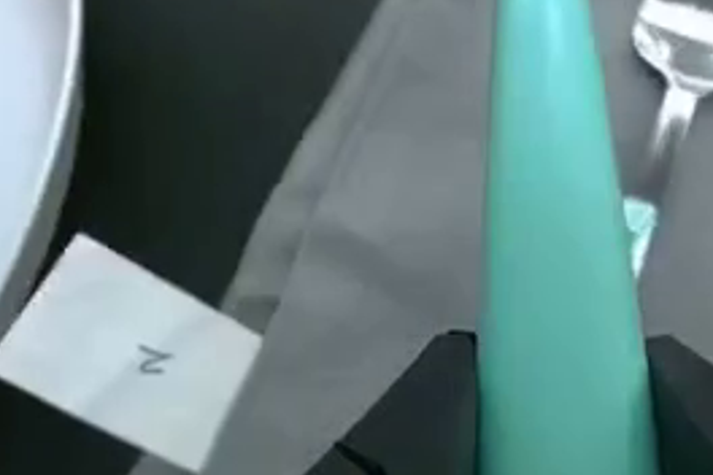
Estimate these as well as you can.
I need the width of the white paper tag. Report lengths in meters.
0.026 metres
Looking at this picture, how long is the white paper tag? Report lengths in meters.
0.037 metres
